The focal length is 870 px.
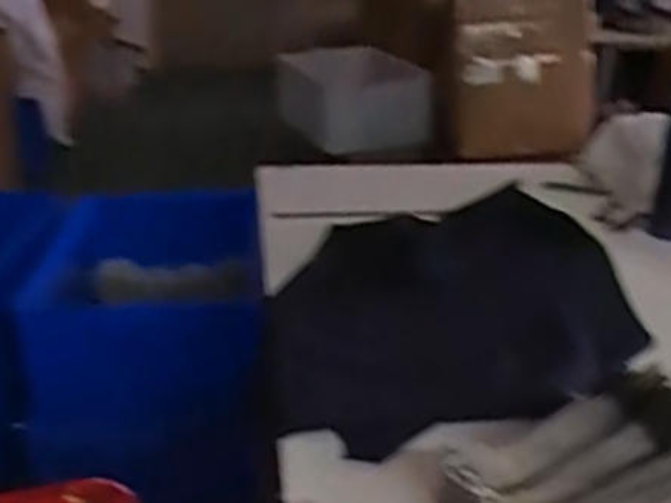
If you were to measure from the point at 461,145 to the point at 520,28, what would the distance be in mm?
361

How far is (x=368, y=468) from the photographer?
747 mm

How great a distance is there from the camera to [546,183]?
54.01 inches

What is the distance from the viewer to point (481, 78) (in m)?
2.271

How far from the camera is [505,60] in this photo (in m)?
2.267

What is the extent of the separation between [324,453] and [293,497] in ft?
0.174

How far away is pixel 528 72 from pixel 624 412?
1.831 meters

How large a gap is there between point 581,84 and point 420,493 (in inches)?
80.02

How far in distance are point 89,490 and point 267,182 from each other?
1.759 ft

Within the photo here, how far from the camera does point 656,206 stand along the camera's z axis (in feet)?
3.982

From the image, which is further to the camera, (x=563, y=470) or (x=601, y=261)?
(x=601, y=261)

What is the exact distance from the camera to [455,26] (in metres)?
2.277

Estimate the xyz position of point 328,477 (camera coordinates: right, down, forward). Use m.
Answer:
(-0.006, 0.190, 0.729)

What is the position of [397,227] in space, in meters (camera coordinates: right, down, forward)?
(0.085, -0.032, 1.184)

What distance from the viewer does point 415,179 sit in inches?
54.14

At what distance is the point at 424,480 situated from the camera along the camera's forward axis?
0.704 meters

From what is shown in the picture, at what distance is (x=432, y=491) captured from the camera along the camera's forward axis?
68.4 cm

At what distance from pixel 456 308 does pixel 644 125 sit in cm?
51.9

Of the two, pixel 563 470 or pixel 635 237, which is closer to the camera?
pixel 563 470

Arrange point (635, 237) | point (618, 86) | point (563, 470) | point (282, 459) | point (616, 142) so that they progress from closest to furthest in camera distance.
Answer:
1. point (563, 470)
2. point (282, 459)
3. point (635, 237)
4. point (616, 142)
5. point (618, 86)

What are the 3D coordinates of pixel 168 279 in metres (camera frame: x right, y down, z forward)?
(-0.382, 0.065, 1.987)

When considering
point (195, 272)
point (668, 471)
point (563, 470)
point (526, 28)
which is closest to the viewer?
point (668, 471)

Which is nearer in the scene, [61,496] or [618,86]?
[61,496]
